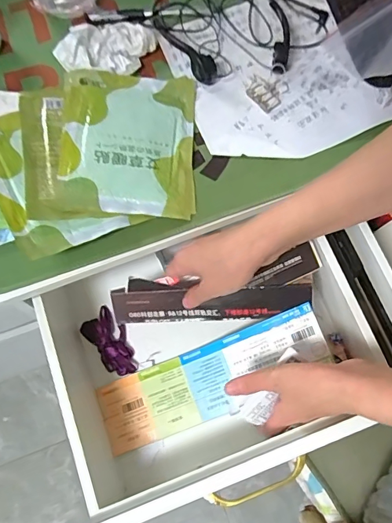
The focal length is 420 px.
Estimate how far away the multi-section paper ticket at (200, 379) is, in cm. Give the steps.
Edge pixels: (104, 426), (323, 335)
Physical size: about 25.1 cm
Apparent size = sqrt((323 - 104)^2 + (426 - 335)^2) = 237 px
Distance = focal length * physical size / apparent size = 420 * 25.1 / 237 = 44.5 cm
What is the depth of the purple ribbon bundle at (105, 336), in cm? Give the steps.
Edge pixels: (93, 318), (133, 373)
Physical size: about 7.7 cm
Apparent size = sqrt((133 - 93)^2 + (373 - 318)^2) = 68 px
Distance = focal length * physical size / apparent size = 420 * 7.7 / 68 = 47.6 cm
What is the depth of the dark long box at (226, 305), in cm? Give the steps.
Edge pixels: (113, 307), (311, 299)
Physical size: about 20.5 cm
Apparent size = sqrt((311 - 113)^2 + (307 - 299)^2) = 198 px
Distance = focal length * physical size / apparent size = 420 * 20.5 / 198 = 43.5 cm
